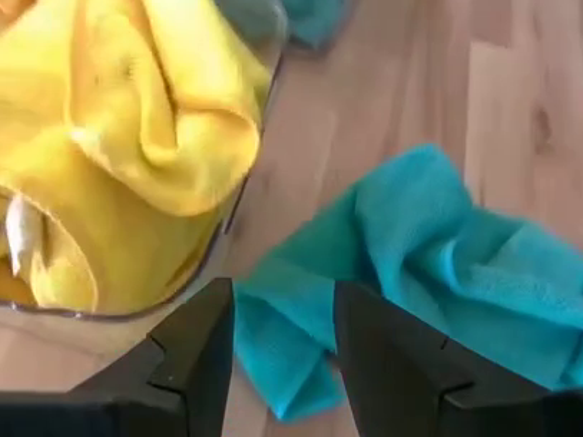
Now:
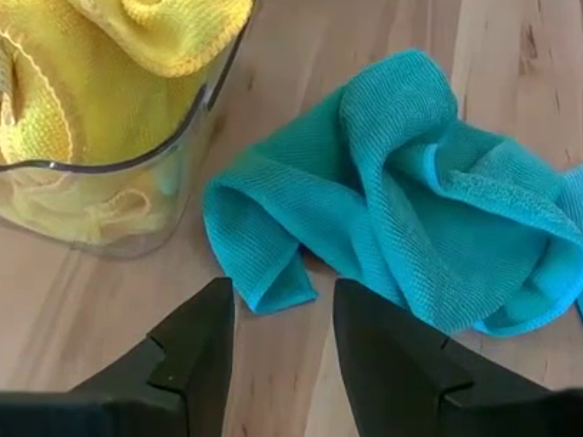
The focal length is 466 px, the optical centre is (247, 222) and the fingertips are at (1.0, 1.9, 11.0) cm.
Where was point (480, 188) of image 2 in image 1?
[502, 285]
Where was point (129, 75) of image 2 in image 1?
[150, 219]
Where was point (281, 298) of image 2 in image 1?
[308, 404]
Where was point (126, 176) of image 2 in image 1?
[146, 322]
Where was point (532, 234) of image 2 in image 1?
[561, 329]
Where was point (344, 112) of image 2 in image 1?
[360, 213]
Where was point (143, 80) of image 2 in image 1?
[164, 221]
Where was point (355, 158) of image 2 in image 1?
[374, 260]
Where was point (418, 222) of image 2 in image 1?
[443, 322]
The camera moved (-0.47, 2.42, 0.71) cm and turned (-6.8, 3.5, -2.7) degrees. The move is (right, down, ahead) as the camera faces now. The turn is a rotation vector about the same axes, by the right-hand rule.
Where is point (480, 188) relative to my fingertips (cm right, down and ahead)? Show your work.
Match in image 1: (502, 285)
Lens distortion: small
Without the rotation = (502, 285) rotated by (6.8, -3.5, 2.7) degrees = (462, 239)
Shift in y = 239 - 188 = 51 px
Pixels from centre = 239 - 222 = 17 px
Depth = (focal length * move down - pixels from centre * move ahead) / shift = (466 * 2.42 - 17 * 0.71) / 51 = (1127.72 - 12.07) / 51 = 1115.65 / 51 = 21.9 cm
Right of the camera = (x - centre x) * depth / focal length = (480 - 247) * 21.9 / 466 = 10.9 cm
Down from the camera = (y - centre y) * depth / focal length = (188 - 222) * 21.9 / 466 = -1.6 cm
From the fingertips = (right, down, depth) - fingertips = (10.9, -1.6, 21.9) - (1.0, 1.9, 11.0) = (9.9, -3.5, 10.9) cm
Would closing now pinch that exact spot? no
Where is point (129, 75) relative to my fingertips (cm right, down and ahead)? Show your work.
Match in image 1: (150, 219)
Lens distortion: small
Without the rotation = (150, 219) rotated by (6.8, -3.5, 2.7) degrees = (120, 158)
Shift in y = 158 - 75 = 83 px
Pixels from centre = 158 - 222 = -64 px
Depth = (focal length * move down - pixels from centre * move ahead) / shift = (466 * 2.42 - (-64) * 0.71) / 83 = (1127.72 - (-45.44)) / 83 = 1173.16 / 83 = 14.1 cm
Right of the camera = (x - centre x) * depth / focal length = (129 - 247) * 14.1 / 466 = -3.6 cm
Down from the camera = (y - centre y) * depth / focal length = (75 - 222) * 14.1 / 466 = -4.4 cm
From the fingertips = (right, down, depth) - fingertips = (-3.6, -4.4, 14.1) - (1.0, 1.9, 11.0) = (-4.6, -6.3, 3.1) cm
Would closing now pinch that exact spot? no
